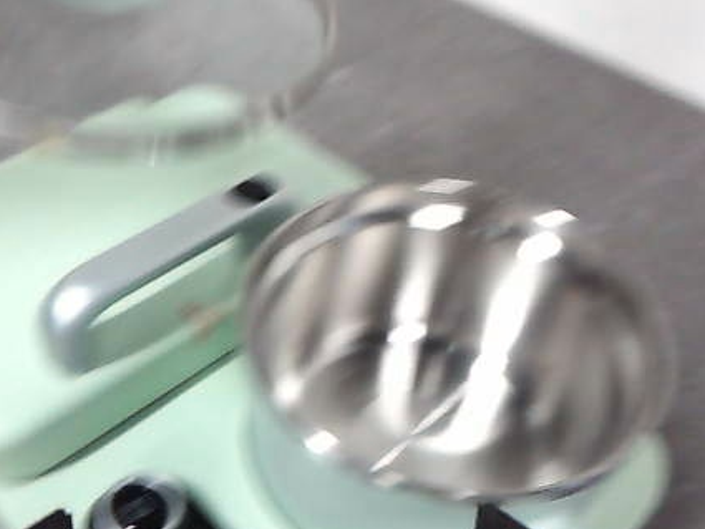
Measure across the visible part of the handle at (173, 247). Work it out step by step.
Physical span ≈ 12.7 cm
Edge pixels: (49, 346), (263, 176)
Apparent span = √((263 − 49)² + (346 − 176)²) = 273 px
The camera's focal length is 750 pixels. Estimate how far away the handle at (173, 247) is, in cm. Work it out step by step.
Depth = focal length × physical span / apparent span = 750 × 12.7 / 273 = 34.9 cm
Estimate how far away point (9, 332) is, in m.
0.34
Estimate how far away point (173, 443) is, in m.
0.34
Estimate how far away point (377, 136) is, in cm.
59.4
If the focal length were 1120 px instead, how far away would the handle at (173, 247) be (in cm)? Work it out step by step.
Depth = focal length × physical span / apparent span = 1120 × 12.7 / 273 = 52.1 cm
